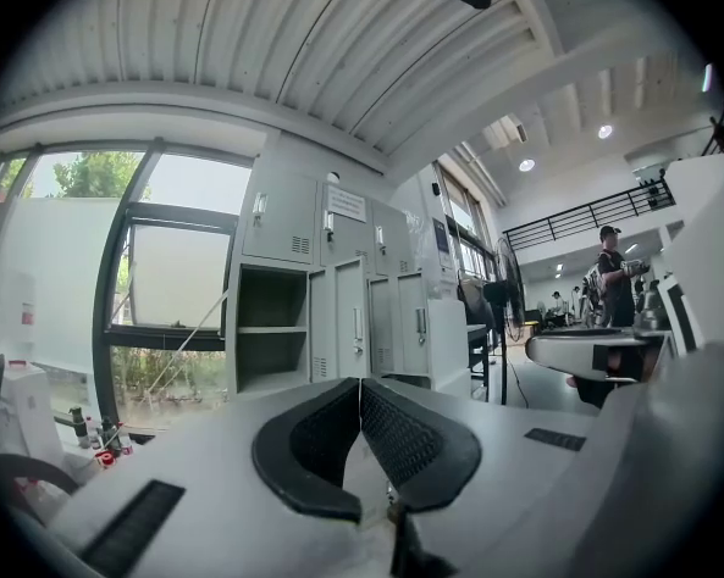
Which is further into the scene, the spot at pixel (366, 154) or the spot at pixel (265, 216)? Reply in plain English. The spot at pixel (366, 154) sits farther back.
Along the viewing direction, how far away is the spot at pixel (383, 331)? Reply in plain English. That's 0.79 m.
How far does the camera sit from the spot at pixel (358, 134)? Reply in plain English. It's 1.49 m away.
